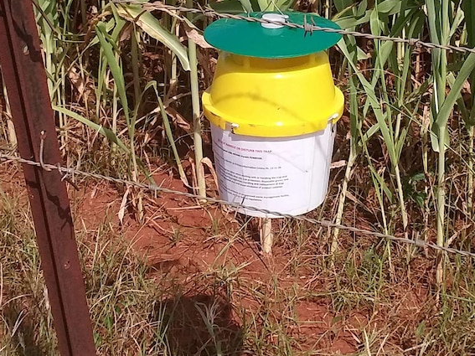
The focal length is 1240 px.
A string stretched from the white plastic bucket near x=273, y=171 to the yellow funnel top near x=272, y=95 would measure 0.10m.
The white plastic bucket has a depth from the camera of 1.48m.
From the viewpoint of this photo, the yellow funnel top is 1.45m away.
The range from the camera to the insect trap is 1.45m.
The camera sees the green circular lid at a depth of 1.44m.
Measured from the camera, the point at x=275, y=241 is 2.12m away.
